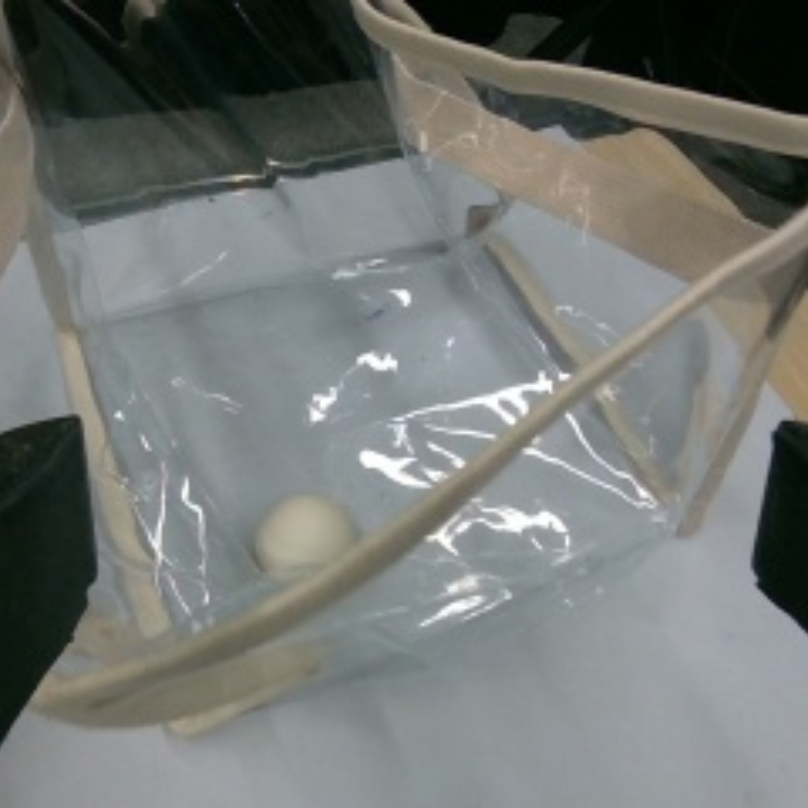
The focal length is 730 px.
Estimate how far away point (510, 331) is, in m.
0.396
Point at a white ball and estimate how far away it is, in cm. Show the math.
Pixel: (308, 530)
Edges: (257, 535), (351, 535)
Apparent size = 351 − 257 = 94 px
Actual size ≈ 4.1 cm
Depth = focal length × actual size / apparent size = 730 × 4.1 / 94 = 31.8 cm
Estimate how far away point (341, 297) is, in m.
0.397
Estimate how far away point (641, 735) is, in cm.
29.4
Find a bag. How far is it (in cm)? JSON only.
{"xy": [415, 260], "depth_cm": 41.6}
